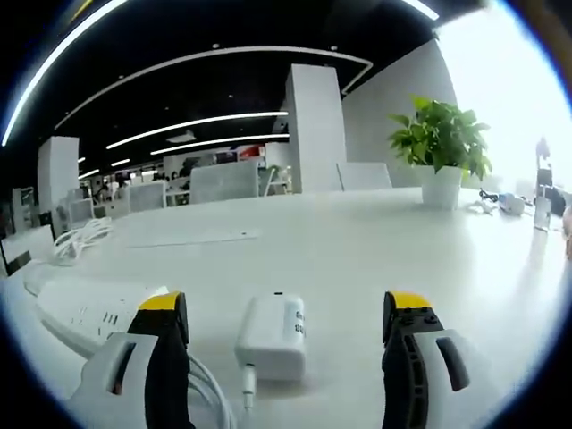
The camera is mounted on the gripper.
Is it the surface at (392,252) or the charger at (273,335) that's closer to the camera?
The charger at (273,335).
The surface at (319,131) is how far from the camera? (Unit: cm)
236.2 cm.
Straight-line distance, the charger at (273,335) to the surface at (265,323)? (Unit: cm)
0.9 cm.
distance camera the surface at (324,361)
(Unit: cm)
8.9 cm.
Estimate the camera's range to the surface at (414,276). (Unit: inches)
6.3 in.
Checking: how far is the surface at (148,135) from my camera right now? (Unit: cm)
362.1 cm.
